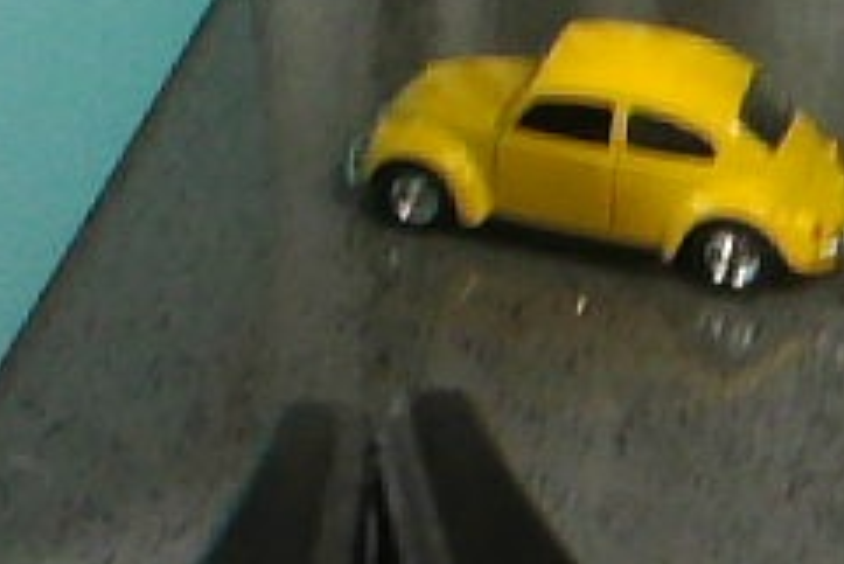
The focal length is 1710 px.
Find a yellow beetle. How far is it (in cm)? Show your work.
Location: (639, 138)
Edges: (600, 236), (641, 27)
Span in the image = √((641 − 600)² + (236 − 27)²) = 213 px
True span ≈ 4.6 cm
Distance = focal length × true span / span in the image = 1710 × 4.6 / 213 = 36.9 cm
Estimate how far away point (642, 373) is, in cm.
32.9
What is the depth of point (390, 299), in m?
0.354
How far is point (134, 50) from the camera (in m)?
0.403
